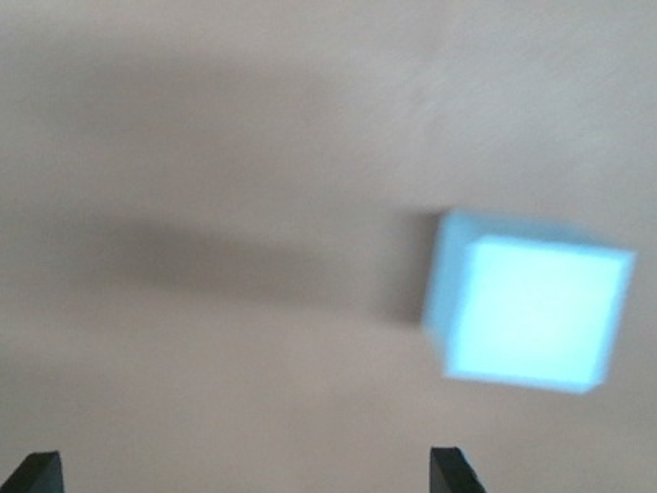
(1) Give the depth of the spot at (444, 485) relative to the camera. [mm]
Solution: Estimated at 137 mm.
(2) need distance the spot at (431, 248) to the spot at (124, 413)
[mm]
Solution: The distance is about 182 mm.
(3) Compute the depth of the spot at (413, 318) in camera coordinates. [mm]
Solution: Close to 317 mm.
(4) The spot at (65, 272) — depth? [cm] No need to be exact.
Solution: Approximately 31 cm.
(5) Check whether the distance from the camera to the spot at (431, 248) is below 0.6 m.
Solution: Yep.
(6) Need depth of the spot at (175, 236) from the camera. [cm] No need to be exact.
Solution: Close to 30 cm.
